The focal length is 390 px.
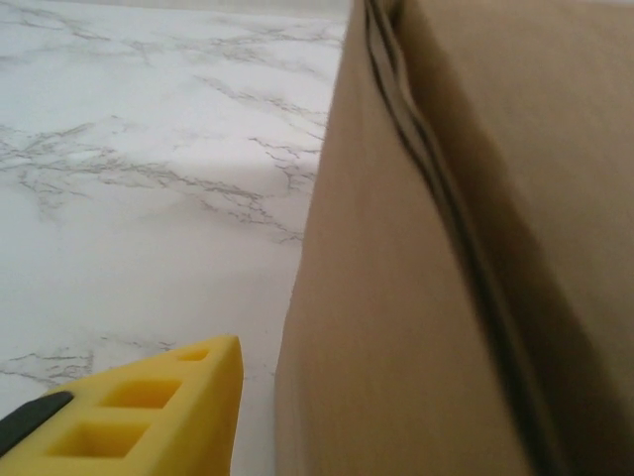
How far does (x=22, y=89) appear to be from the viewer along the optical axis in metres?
0.267

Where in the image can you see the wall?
(396,298)

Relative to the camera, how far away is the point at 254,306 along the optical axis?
0.194m

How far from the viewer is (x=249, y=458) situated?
15.5 cm

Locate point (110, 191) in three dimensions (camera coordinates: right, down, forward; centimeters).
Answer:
(-11.9, -2.6, 22.4)

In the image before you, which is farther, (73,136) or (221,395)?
(73,136)

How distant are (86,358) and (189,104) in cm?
18.7

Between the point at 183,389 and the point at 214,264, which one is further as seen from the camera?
the point at 214,264

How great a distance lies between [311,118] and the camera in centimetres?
29.0

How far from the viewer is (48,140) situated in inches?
9.53

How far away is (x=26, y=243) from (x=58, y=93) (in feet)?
0.427

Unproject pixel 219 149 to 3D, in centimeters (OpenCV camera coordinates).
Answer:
(-6.4, -5.8, 25.7)

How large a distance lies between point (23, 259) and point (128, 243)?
49 mm

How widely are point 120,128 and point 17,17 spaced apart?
6.71 inches

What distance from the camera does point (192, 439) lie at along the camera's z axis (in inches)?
2.36

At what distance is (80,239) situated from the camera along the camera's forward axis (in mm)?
203

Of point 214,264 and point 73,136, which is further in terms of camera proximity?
point 73,136

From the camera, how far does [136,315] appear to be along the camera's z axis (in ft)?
0.601
